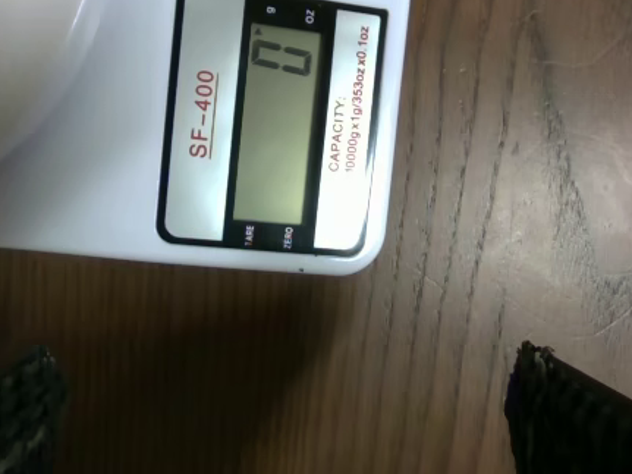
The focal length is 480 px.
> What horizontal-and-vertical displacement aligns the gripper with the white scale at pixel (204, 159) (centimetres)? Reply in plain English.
Lining up the fingers on the white scale means moving them 2.2 centimeters to the left and 2.9 centimeters up.
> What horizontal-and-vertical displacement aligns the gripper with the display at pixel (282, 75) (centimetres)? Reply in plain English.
Lining up the fingers on the display at pixel (282, 75) means moving them 0.2 centimeters to the left and 4.9 centimeters up.
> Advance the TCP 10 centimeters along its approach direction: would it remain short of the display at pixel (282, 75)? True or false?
False.
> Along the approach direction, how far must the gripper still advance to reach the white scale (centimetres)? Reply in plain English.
For the fingertips to be even with the white scale, the arm must advance 4.7 centimeters.
